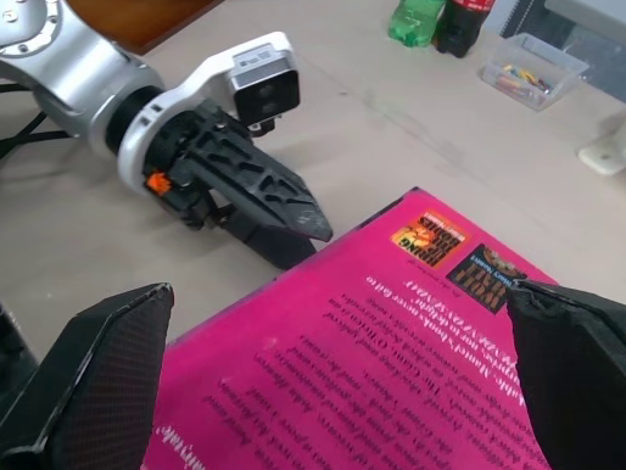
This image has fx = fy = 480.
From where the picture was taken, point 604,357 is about 0.068m away.
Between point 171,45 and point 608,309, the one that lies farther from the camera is point 171,45.
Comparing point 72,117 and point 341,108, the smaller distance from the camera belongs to point 72,117.
